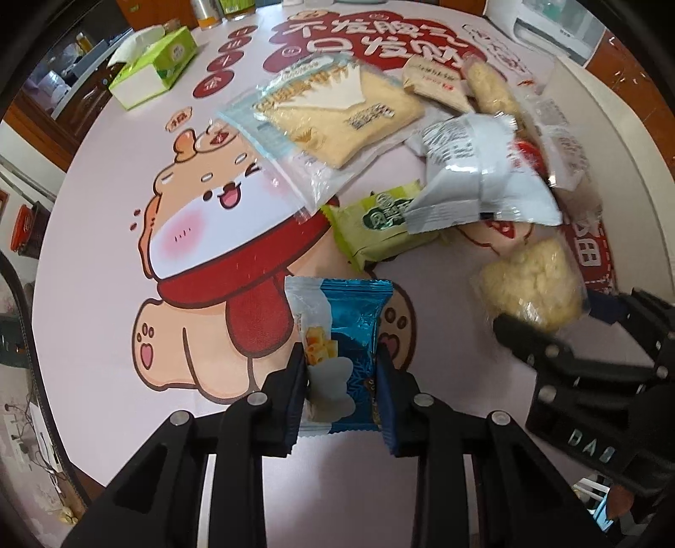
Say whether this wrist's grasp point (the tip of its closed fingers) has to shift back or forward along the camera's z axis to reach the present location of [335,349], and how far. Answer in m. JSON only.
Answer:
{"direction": "back", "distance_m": 0.028}

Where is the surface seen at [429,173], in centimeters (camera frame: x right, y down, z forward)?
(5.3, -6.4, 13.2)

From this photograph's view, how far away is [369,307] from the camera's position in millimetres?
108

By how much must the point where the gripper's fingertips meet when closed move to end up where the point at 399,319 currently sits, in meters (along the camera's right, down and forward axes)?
(0.039, -0.015, 0.022)

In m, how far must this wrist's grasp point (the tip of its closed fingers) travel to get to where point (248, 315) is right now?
0.063

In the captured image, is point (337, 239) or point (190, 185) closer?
point (337, 239)

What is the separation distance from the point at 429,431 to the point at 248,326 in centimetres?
12.6

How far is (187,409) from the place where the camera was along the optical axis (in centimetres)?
14.5

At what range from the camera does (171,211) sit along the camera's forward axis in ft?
0.586

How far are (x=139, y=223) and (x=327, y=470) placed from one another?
0.248 meters

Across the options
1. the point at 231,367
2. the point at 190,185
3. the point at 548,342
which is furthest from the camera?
the point at 190,185

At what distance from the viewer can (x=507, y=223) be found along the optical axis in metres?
0.163

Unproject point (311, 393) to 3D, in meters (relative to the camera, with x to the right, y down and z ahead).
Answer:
(-0.010, 0.045, 0.102)

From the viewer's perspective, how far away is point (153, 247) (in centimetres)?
17.2

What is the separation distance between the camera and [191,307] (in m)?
0.160

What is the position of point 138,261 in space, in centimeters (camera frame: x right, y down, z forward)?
(-16.5, -2.0, 17.1)

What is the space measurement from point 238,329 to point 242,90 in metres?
0.251

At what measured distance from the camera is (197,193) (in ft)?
0.592

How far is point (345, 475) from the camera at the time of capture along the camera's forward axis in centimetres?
13.2

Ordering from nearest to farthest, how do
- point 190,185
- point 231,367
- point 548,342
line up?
point 548,342 → point 231,367 → point 190,185

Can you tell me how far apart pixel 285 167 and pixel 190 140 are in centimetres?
12.8

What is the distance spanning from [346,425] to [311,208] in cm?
12.7

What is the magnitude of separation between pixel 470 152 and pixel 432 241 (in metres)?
0.067

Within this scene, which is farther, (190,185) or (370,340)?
(190,185)

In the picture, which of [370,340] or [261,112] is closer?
[370,340]

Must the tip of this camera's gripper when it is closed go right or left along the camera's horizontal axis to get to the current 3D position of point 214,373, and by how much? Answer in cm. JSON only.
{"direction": "left", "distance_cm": 7.9}

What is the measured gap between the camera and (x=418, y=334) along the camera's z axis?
150 mm
